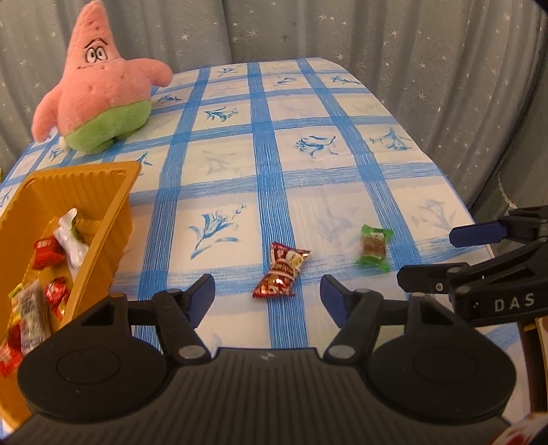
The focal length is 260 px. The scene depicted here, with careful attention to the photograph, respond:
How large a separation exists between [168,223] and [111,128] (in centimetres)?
19.6

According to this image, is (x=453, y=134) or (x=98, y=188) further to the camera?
(x=453, y=134)

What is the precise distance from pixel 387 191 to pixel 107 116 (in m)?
0.38

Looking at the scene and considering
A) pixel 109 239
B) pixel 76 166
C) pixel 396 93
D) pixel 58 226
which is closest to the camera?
pixel 109 239

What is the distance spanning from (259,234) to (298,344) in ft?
0.34

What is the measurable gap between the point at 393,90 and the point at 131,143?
0.78 meters

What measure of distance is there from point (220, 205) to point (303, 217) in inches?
3.32

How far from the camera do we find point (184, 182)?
28.1cm

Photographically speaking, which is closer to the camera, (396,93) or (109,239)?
(109,239)

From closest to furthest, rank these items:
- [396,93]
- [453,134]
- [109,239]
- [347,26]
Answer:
[109,239]
[347,26]
[396,93]
[453,134]

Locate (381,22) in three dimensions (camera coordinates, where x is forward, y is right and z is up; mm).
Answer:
(515, 327, 557)

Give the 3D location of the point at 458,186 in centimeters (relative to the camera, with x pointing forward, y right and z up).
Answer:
(97.5, 92.2, 14.9)

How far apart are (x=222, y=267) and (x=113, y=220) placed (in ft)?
0.33

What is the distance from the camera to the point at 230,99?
16.01 inches

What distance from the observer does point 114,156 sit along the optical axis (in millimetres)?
328

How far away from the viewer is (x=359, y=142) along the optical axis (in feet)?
1.01

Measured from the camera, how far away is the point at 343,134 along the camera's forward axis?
321mm

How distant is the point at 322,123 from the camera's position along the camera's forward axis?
0.34 metres

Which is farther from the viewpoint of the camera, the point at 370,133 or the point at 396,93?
the point at 396,93

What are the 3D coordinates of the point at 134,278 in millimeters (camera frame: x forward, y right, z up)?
(209, -123, -57)

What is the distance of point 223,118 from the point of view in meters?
0.36

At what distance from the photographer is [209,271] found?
0.21 meters

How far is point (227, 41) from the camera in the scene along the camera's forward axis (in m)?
0.51
